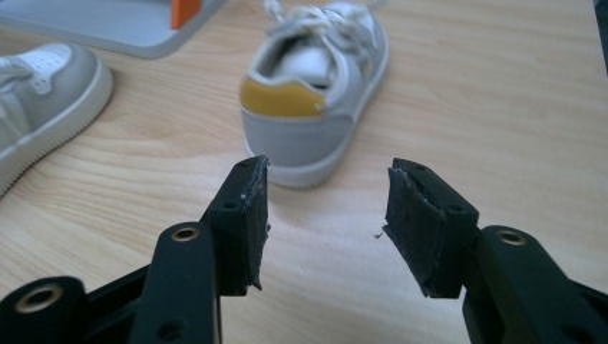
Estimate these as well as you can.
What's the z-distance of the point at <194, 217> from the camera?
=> Roughly 17.9 cm.
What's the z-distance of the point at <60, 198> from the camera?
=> Roughly 19.3 cm.
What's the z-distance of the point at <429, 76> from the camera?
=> Roughly 23.4 cm.
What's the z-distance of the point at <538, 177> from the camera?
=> Roughly 18.0 cm.
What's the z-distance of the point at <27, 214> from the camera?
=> Roughly 18.8 cm.
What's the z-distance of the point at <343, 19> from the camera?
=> Roughly 17.3 cm.
